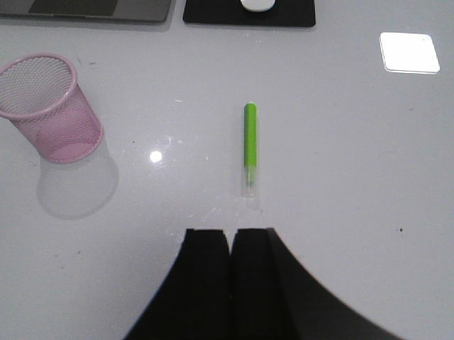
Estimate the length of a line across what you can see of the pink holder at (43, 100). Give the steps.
Physical span ≈ 12.5 cm
Opposite edges: (21, 58), (70, 162)
Span in the image = sqrt((70 - 21)^2 + (162 - 58)^2) = 115 px
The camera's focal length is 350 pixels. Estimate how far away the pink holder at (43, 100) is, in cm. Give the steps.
Distance = focal length * physical span / span in the image = 350 * 12.5 / 115 = 38.0 cm
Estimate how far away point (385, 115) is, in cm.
45.6
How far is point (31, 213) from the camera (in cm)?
39.6
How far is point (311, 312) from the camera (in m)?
0.075
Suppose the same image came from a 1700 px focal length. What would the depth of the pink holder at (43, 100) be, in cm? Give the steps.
Distance = focal length * physical span / span in the image = 1700 * 12.5 / 115 = 184.8 cm
